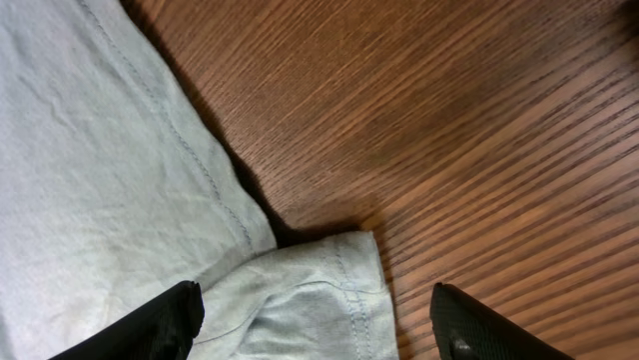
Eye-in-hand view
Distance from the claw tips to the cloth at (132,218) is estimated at 12.5 cm.
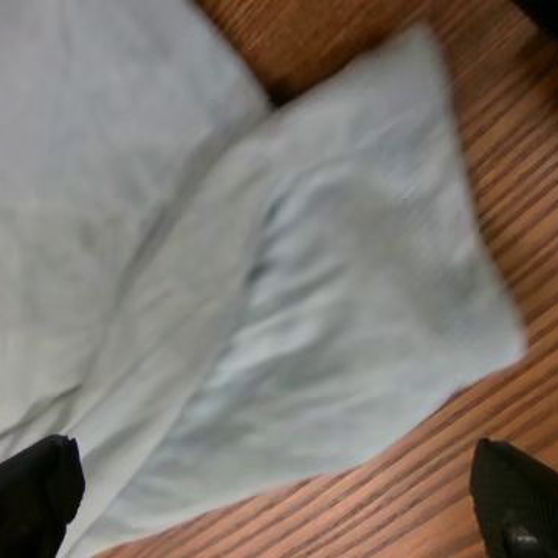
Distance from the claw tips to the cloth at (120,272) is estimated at 11.1 cm.
